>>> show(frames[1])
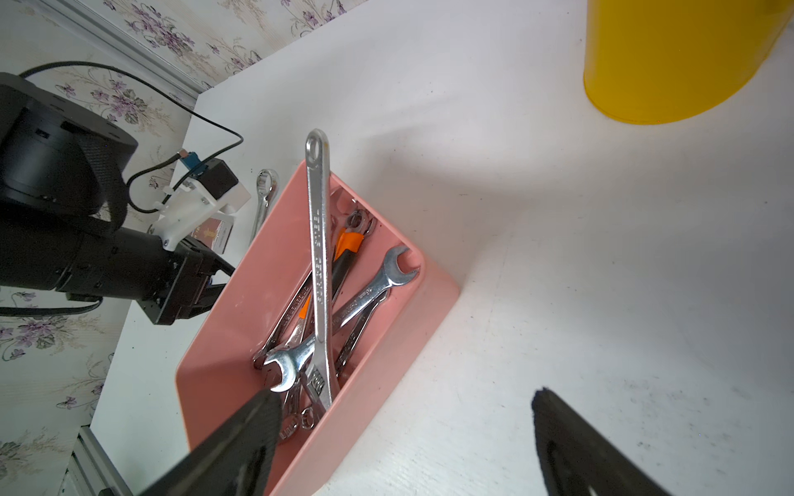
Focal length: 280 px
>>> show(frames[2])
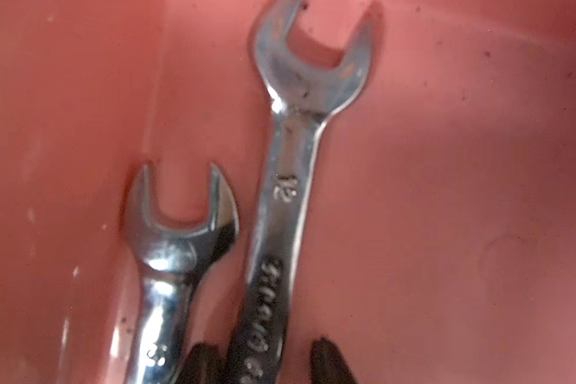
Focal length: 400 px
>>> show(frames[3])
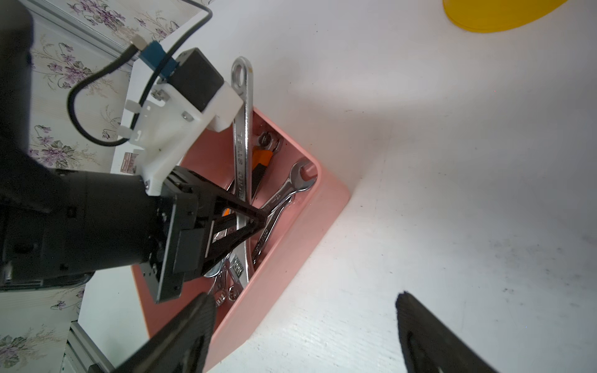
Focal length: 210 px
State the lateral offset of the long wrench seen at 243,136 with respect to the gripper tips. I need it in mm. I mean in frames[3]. 51 mm to the left
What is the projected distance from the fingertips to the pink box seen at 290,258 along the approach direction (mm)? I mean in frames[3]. 79 mm
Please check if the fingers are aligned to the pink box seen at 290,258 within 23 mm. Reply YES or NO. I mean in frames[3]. NO
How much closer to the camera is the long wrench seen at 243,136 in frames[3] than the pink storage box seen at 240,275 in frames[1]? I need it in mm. 84 mm
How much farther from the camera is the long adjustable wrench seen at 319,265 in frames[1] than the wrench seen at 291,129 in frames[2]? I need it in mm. 140 mm
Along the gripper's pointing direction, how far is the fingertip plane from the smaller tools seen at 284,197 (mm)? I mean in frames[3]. 149 mm
